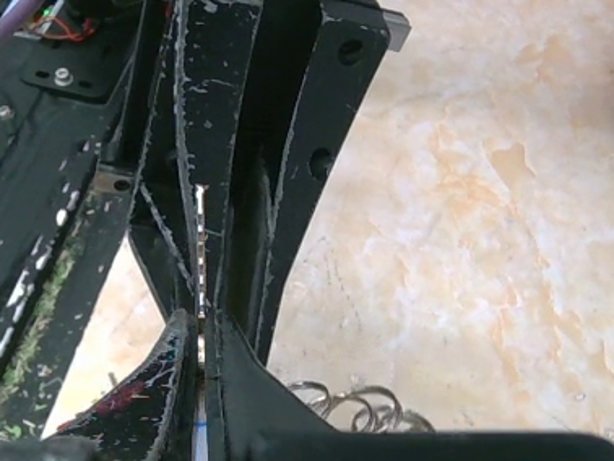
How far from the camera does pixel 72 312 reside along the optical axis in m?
0.391

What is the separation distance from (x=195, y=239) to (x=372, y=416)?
225 mm

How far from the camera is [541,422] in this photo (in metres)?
0.376

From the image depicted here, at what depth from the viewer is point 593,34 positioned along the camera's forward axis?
550 mm

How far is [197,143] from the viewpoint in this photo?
17.5cm

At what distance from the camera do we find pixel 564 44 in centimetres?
54.1

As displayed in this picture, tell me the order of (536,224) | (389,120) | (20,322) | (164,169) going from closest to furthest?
(164,169) < (20,322) < (536,224) < (389,120)

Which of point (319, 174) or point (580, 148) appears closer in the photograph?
point (319, 174)

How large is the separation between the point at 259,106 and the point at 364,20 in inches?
1.60

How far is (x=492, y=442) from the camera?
38mm

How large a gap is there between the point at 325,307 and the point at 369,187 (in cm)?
9.7

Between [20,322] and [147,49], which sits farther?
[20,322]

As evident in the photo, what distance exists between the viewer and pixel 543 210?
1.489ft

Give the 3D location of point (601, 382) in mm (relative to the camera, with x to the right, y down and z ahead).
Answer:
(171, 89, 394)

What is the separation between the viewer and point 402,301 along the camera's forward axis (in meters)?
0.406

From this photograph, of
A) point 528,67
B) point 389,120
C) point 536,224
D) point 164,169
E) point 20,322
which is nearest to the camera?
point 164,169

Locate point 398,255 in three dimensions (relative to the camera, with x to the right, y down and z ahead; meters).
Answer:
(0.058, 0.016, 0.422)

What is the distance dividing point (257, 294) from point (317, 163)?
43mm

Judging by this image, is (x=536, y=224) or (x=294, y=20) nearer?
(x=294, y=20)

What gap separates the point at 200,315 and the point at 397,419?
0.225m

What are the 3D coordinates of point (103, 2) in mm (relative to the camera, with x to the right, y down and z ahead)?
(-156, -176, 475)

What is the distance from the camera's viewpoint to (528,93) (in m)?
0.509

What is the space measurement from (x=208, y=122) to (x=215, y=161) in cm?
1.1
